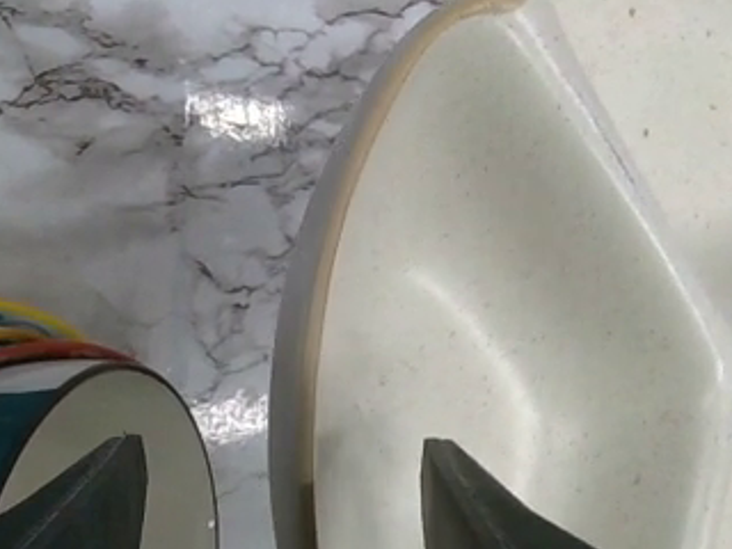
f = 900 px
Tell which is farther away: the surface at (444, 177) or the surface at (600, 396).
The surface at (600, 396), I'd say.
How far back from the lens is the surface at (259, 161)?
It's about 34.8 centimeters away.
Okay, the surface at (627, 51) versus the surface at (211, 56): which one's closer to the camera?
the surface at (627, 51)
i need the depth for the surface at (181, 495)
Around 24.5 centimeters.
How much is the distance from the surface at (211, 56) to the surface at (444, 177)?
Just about 20.5 centimeters.
How far is the surface at (634, 99) from where the picture was taken?
17.5 centimeters.
